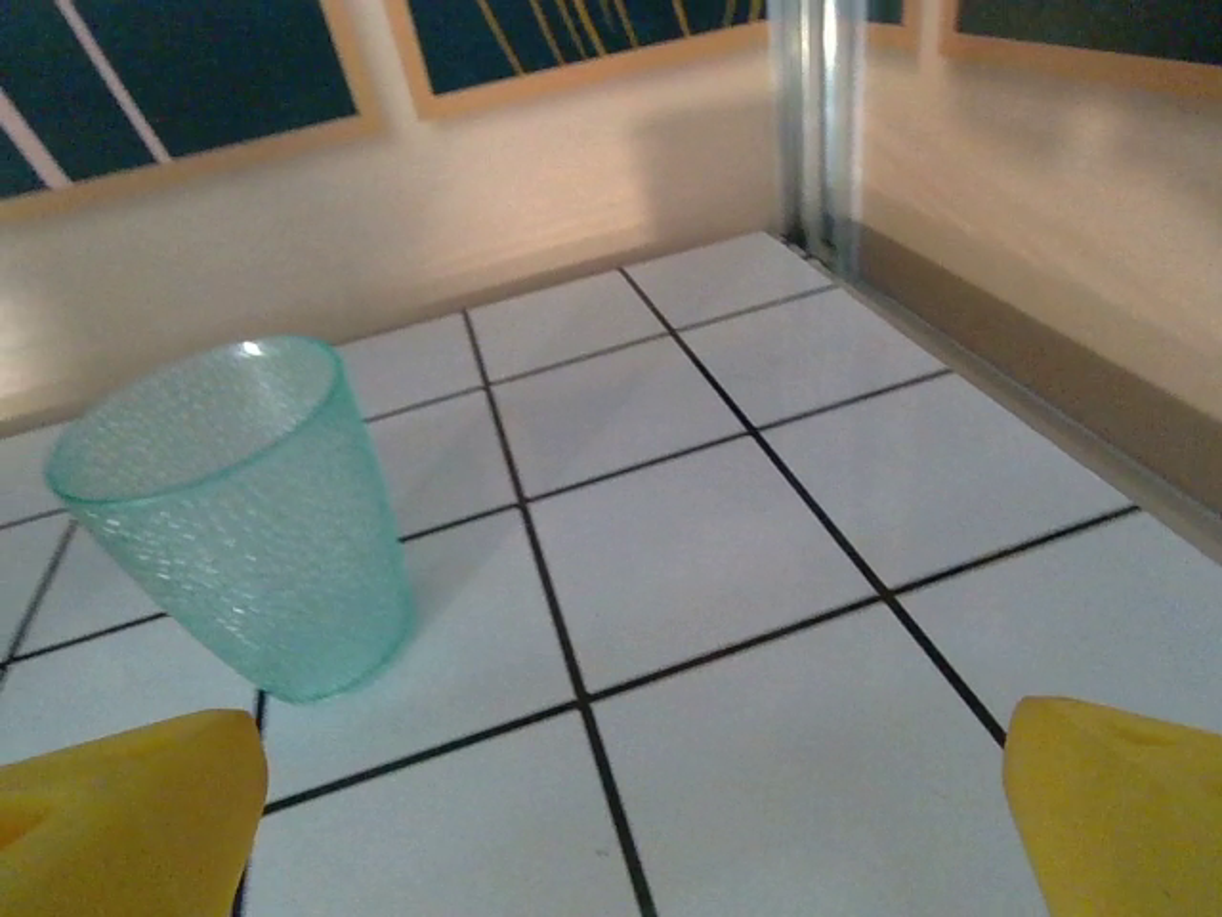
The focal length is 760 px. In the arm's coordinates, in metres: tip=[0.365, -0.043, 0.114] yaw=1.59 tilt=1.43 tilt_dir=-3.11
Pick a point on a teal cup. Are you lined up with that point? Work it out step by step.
Teal cup: at (249, 516)
Going straight down, the gripper lands: below the image
Gap right in the image ≈ -0.094 m
Gap up in the image ≈ 0.088 m
Image right, in the arm's axes = (cos(yaw), sin(yaw)) = (cos(1.59), sin(1.59)) = (-0.019, 1.000)
Image up, in the arm's axes = (-sin(yaw), cos(yaw)) = (-1.000, -0.019)
Move = gap right × image right + gap up × image up = -0.094 × (-0.019, 1.000) + 0.088 × (-1.000, -0.019) = (-0.086, -0.096) m
Target = tip + move = (0.365, -0.043) + (-0.086, -0.096) = (0.279, -0.139) m
Length of the move = √((-0.086)² + (-0.096)²) = 0.129 m
Lined up (within 0.02 m)? 0.129 ≥ 0.02, so no
